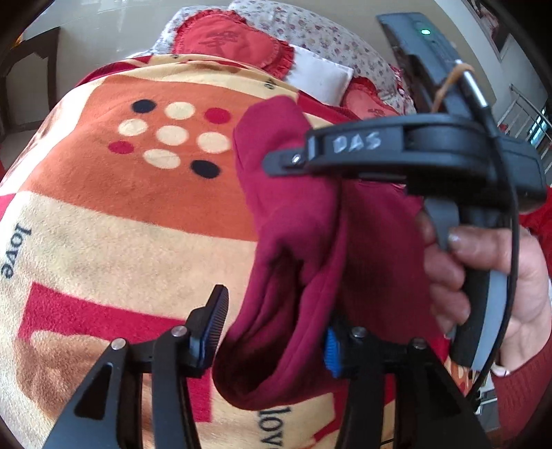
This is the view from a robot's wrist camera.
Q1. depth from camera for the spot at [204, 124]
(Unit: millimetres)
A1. 230 mm

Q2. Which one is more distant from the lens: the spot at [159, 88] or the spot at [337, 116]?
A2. the spot at [337, 116]

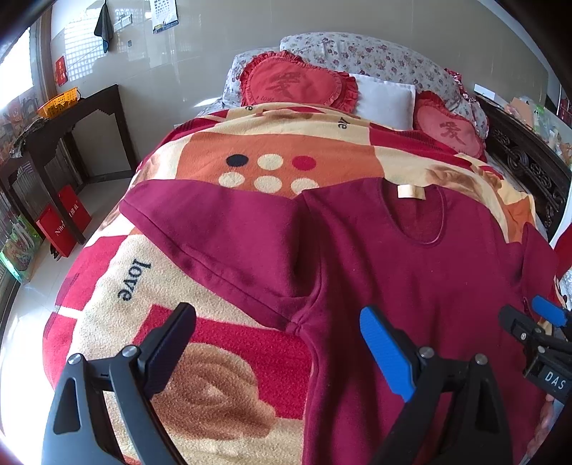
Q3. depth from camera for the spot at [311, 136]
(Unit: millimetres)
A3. 352 mm

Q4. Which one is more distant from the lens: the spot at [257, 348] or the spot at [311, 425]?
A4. the spot at [257, 348]

